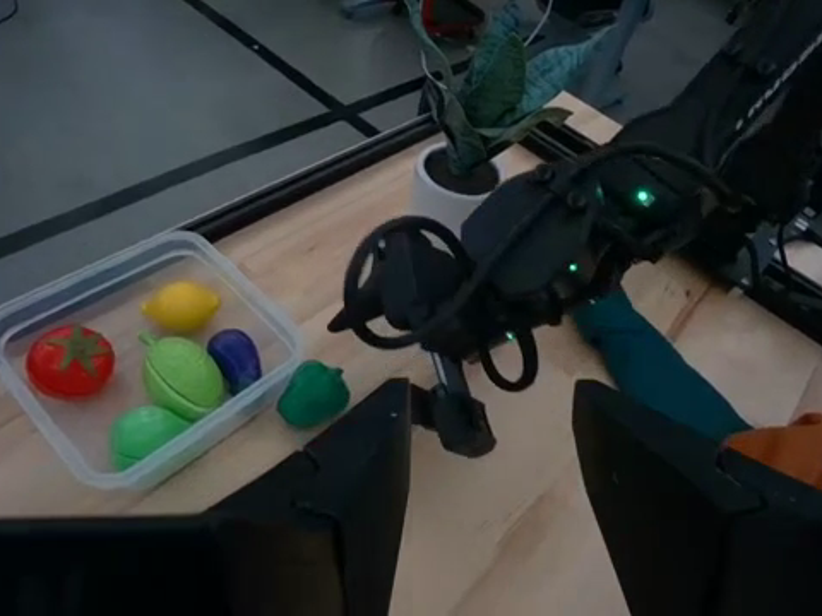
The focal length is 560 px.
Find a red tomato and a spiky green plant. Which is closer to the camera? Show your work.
Red tomato: pixel (69, 360), depth ~ 39.3 cm
Spiky green plant: pixel (487, 110), depth ~ 50.5 cm
Depths: 39.3 < 50.5
Closer to the camera: red tomato
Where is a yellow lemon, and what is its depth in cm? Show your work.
Position in the image: (184, 305)
Edge pixels: (162, 326), (202, 286)
Size in pixels = sqrt((202 - 162)**2 + (326 - 286)**2) = 57 px
Physical size ~ 4.5 cm
Depth = focal length * physical size / size in pixels = 560 * 4.5 / 57 = 44.2 cm
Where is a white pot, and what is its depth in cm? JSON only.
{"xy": [434, 195], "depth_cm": 56.5}
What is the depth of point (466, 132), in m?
0.509
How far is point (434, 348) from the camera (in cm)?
35.8
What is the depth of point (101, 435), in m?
0.411
